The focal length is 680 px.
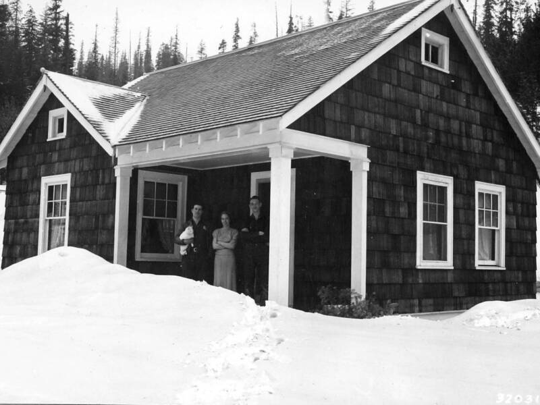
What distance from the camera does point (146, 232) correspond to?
43.0 feet

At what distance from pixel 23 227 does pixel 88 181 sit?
259 centimetres

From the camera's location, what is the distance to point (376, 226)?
34.8 ft

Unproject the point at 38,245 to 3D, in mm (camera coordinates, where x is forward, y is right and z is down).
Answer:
(14109, -4833, 894)

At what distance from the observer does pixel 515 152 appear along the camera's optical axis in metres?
13.5

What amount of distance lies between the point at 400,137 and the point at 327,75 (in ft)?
6.53

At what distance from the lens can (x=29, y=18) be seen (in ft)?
197

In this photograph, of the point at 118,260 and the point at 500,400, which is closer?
the point at 500,400

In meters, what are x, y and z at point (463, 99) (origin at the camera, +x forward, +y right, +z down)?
(12.51, 3.54, -1.88)

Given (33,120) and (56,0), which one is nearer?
(33,120)

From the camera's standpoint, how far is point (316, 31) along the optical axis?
13.7 meters

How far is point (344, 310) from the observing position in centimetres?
970

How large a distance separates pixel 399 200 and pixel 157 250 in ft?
16.1

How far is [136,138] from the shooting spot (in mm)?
11896

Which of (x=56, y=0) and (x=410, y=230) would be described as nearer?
(x=410, y=230)

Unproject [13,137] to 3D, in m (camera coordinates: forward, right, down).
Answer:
(14.69, -5.58, -1.41)

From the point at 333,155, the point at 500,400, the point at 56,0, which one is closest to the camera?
the point at 500,400

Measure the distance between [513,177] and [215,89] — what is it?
6.07m

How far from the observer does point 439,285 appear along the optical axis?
1164 centimetres

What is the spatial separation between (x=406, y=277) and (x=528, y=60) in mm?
22343

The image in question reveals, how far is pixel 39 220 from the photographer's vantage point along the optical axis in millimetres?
14149

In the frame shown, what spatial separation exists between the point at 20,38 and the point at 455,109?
56962mm

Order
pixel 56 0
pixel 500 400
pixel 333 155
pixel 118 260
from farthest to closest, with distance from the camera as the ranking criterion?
1. pixel 56 0
2. pixel 118 260
3. pixel 333 155
4. pixel 500 400
